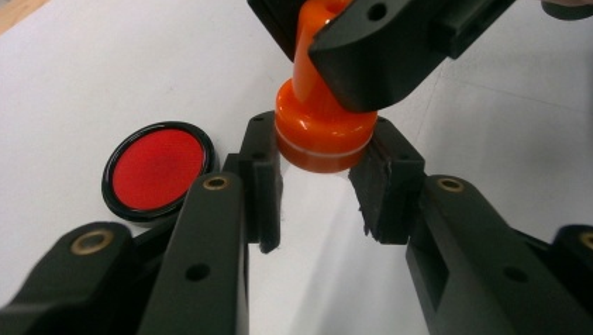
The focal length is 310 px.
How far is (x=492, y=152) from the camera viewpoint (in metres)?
0.181

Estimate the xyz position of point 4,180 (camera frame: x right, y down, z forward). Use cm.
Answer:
(-19.6, 0.9, 20.3)

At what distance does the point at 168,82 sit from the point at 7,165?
0.123m

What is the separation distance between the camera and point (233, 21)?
0.269 metres

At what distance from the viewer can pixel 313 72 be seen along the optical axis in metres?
0.061

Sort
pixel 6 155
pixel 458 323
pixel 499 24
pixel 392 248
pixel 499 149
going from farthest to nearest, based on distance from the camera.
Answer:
pixel 499 24 > pixel 6 155 > pixel 499 149 > pixel 392 248 > pixel 458 323

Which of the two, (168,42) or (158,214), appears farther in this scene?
(168,42)

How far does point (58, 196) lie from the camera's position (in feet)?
0.635

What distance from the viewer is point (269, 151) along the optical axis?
77mm

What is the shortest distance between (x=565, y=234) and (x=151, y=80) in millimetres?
259

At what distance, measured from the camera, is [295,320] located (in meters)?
0.145

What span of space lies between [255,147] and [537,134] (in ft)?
0.618

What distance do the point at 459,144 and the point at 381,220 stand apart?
126 millimetres

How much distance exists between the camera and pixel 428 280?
0.255 feet

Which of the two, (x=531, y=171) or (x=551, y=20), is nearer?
(x=531, y=171)

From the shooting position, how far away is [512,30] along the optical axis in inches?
9.18

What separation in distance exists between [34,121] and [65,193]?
0.265 feet

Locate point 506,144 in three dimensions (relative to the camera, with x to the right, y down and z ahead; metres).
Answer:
(0.126, -0.014, 0.183)

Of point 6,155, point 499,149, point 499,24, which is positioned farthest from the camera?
point 499,24

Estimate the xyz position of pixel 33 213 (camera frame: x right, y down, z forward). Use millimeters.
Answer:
(-164, 29, 189)

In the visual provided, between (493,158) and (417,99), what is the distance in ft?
0.197

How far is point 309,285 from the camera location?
15.2 cm
